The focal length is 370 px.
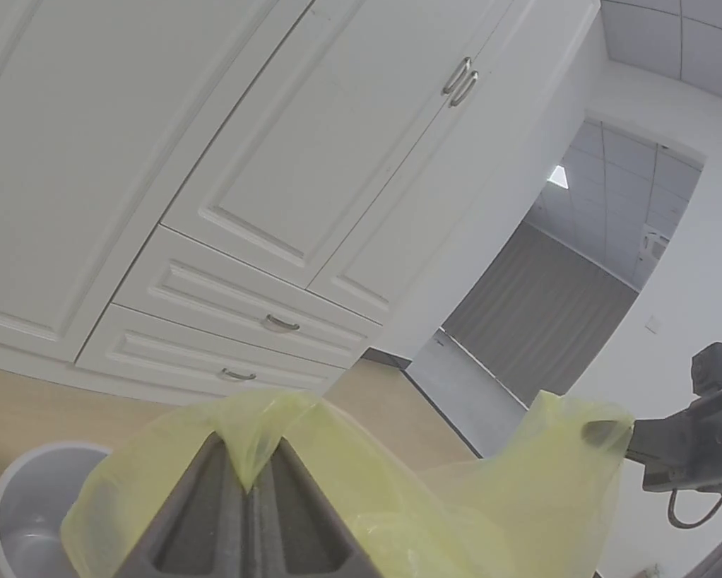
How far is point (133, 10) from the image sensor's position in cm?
33.1

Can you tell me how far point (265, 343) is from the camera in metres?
0.887

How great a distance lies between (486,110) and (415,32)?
33.8cm

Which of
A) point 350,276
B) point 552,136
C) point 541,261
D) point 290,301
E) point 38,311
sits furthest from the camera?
point 541,261

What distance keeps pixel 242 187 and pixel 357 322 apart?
577 mm

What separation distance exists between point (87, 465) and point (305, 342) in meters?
0.655

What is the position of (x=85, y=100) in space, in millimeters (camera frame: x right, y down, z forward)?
(-360, -256, 358)

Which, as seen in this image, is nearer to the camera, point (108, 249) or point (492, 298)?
point (108, 249)

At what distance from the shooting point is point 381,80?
64.9cm

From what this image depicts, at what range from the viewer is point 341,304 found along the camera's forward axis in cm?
97.8

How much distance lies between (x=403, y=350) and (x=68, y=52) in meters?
2.574

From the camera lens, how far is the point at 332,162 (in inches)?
27.24

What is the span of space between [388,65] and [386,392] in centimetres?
183.4

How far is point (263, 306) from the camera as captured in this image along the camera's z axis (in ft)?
2.636

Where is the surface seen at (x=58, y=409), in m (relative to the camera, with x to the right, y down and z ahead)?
(-0.582, 0.269, 0.557)

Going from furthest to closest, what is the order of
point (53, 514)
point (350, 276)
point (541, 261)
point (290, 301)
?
1. point (541, 261)
2. point (350, 276)
3. point (290, 301)
4. point (53, 514)

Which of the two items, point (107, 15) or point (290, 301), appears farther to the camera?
point (290, 301)

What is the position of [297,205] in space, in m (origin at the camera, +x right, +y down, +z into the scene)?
(-0.120, -0.164, 0.699)

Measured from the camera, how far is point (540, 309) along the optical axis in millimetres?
6756

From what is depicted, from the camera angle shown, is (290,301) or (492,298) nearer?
(290,301)

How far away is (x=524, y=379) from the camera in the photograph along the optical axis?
21.501 ft

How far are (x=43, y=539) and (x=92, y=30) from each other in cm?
74.9

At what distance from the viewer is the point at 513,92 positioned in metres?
0.924
